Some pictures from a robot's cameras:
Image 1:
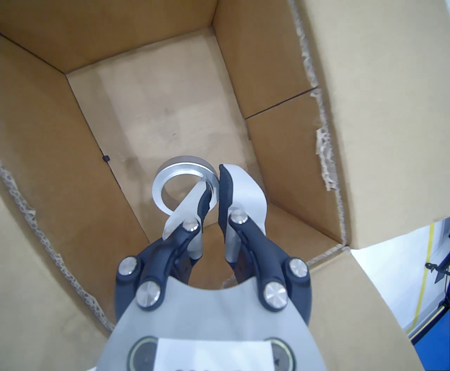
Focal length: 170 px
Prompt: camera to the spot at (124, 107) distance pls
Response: 9.1 inches.

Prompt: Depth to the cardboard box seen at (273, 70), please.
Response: 6.1 inches.

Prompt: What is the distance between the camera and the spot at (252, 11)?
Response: 5.7 inches.

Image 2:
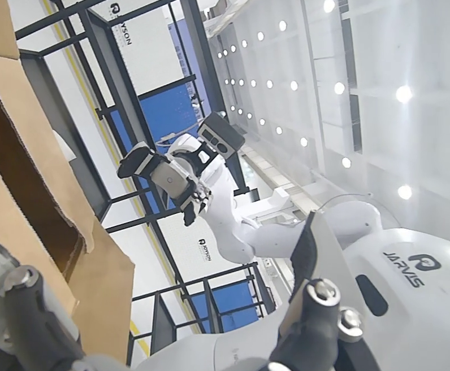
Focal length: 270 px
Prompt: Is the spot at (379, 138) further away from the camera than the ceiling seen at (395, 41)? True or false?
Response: True.

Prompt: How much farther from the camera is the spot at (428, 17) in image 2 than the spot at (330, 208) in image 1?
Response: 153.1 inches.

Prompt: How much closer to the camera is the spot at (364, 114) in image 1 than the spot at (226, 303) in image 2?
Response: 139.2 inches.

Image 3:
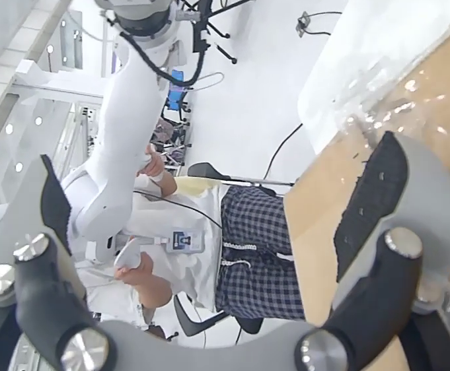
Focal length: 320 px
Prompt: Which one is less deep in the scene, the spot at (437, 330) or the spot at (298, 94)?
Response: The spot at (437, 330).

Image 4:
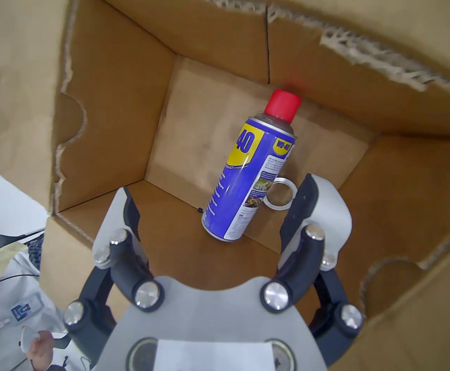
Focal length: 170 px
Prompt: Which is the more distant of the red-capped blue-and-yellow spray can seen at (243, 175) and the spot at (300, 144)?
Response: The spot at (300, 144).

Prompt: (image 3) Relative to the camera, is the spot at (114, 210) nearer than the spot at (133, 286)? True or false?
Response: True.

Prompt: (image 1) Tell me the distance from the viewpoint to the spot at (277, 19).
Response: 4.9 inches.

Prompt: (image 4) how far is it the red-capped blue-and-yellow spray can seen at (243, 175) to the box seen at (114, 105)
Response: 6.6 inches.

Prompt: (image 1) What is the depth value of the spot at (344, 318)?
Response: 5.0 inches.

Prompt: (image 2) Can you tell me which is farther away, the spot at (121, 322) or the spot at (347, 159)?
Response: The spot at (347, 159).

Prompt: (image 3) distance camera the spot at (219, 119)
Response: 119.3 inches.

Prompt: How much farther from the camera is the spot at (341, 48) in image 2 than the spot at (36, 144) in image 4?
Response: 199.3 inches.

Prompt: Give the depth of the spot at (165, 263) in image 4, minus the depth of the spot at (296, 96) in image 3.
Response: -61.0 inches.

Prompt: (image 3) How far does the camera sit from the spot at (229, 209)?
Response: 38.2 inches.

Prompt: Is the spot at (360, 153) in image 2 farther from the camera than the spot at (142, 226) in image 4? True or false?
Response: True.

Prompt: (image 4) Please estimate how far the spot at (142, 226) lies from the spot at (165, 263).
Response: 2.4 inches.

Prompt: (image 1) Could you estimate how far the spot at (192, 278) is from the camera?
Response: 7.3 inches.

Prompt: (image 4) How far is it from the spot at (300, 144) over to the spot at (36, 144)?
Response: 11.7 inches.

